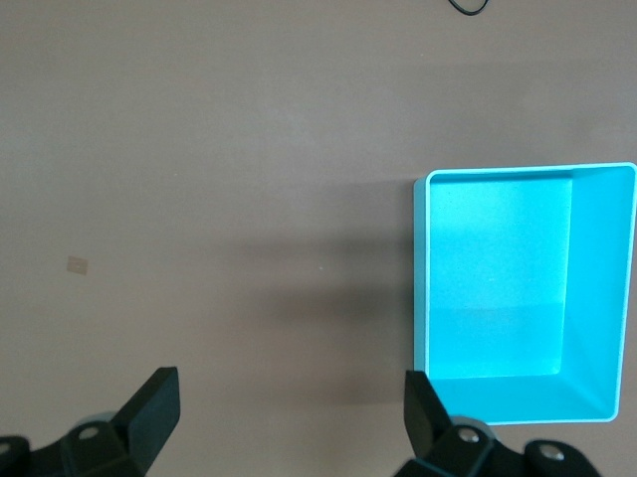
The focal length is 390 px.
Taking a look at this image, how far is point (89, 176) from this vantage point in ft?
1.750

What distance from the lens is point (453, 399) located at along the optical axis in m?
0.524

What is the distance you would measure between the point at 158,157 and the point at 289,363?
350 mm

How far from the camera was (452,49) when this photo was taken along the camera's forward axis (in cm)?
50.5

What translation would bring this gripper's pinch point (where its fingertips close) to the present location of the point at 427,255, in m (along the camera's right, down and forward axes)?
(0.138, -0.041, 0.296)

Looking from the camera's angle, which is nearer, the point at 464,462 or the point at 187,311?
the point at 464,462

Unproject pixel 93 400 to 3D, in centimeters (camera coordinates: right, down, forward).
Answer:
(-35.0, 24.8, 58.6)

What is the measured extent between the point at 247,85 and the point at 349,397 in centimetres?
47.4

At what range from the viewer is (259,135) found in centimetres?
52.4

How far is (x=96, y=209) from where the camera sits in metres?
0.541

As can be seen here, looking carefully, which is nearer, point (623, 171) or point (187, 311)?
point (623, 171)

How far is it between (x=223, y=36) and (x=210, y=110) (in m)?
0.097

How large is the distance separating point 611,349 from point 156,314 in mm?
610

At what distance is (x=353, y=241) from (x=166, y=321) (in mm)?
299

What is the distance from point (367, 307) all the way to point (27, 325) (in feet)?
1.660

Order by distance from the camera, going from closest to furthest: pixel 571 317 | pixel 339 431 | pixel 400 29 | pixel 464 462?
pixel 464 462 → pixel 400 29 → pixel 571 317 → pixel 339 431

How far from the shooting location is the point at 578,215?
52.1 cm

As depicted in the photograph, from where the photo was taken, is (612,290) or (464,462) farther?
(612,290)

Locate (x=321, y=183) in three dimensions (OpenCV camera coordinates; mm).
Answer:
(1, -79, 533)

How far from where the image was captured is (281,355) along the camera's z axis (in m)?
0.573

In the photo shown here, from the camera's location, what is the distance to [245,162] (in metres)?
0.529

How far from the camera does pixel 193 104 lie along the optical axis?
1.699ft

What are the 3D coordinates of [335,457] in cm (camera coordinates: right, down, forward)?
(2.3, 34.1, 59.9)

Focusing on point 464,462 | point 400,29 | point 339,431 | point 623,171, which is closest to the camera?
point 464,462

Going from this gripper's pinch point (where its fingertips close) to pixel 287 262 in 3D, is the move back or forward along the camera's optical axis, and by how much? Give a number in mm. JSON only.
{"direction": "forward", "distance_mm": 387}

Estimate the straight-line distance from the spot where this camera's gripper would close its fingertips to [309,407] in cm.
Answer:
46.6

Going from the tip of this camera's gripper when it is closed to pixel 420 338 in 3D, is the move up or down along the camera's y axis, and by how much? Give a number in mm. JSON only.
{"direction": "down", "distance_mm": 71}
